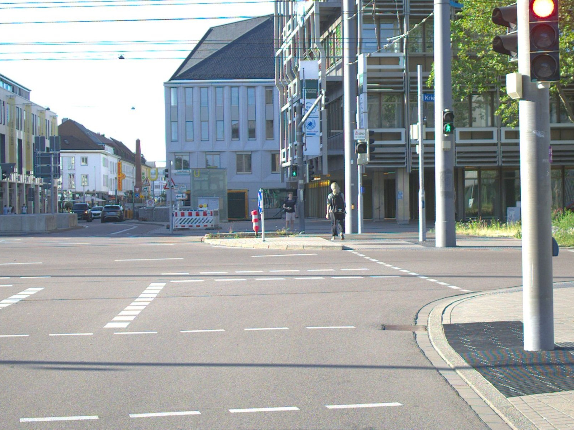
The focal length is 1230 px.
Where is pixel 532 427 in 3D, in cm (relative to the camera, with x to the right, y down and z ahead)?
(160, 137, 798)

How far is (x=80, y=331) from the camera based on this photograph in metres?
13.3

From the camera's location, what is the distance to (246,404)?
28.8 ft

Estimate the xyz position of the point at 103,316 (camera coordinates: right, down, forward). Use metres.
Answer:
(-2.22, 1.23, 14.93)

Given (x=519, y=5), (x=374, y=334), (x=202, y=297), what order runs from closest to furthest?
(x=374, y=334) → (x=202, y=297) → (x=519, y=5)

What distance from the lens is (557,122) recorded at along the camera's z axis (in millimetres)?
66303

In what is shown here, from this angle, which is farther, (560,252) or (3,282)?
(560,252)

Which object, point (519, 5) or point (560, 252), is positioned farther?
point (519, 5)

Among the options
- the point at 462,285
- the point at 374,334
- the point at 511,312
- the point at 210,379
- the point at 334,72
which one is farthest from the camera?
the point at 334,72

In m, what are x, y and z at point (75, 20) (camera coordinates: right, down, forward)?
(-6.30, -5.75, 36.62)

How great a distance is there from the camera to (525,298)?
1720 centimetres

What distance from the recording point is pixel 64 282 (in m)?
20.6

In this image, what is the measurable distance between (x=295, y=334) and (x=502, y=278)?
894 centimetres

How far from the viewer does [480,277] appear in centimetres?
2132

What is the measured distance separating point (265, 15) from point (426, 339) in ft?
83.8

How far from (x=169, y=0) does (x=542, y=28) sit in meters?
34.0

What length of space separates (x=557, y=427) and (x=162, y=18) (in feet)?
99.4

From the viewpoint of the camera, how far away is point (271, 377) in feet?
33.0

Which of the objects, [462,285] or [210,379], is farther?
[462,285]

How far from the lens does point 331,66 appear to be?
2635 inches

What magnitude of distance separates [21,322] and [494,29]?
46.4 meters

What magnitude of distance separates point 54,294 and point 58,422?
10.3m

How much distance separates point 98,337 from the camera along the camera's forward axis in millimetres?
12817
